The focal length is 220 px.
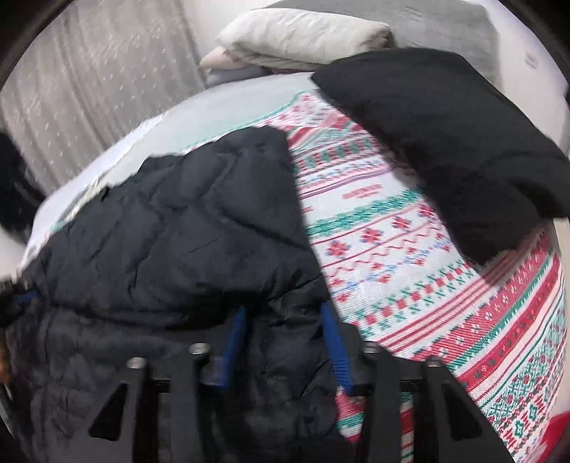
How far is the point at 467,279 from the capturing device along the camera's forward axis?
117 millimetres

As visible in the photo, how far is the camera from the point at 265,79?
0.836 meters

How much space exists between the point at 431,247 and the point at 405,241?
0.072 feet

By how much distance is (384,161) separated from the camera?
0.209 m

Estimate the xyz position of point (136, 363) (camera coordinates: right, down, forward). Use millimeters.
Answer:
(-58, 44, 61)

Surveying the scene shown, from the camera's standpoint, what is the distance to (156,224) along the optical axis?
0.149 metres

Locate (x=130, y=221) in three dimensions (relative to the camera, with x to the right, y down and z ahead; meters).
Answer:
(-0.137, -0.024, 0.157)

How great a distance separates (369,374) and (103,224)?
255 mm

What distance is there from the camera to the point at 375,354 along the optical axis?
0.072 m

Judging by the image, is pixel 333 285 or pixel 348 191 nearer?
pixel 333 285

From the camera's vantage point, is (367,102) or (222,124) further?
(222,124)

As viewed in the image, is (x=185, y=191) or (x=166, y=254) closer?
(x=166, y=254)

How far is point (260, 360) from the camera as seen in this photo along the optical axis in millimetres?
100

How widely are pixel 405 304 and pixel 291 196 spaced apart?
0.111 meters

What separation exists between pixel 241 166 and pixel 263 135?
6.6 cm

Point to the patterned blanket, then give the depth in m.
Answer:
(410, 249), 0.145 m

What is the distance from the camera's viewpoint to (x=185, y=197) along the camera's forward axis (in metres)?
0.160

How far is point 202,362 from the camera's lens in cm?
7.0
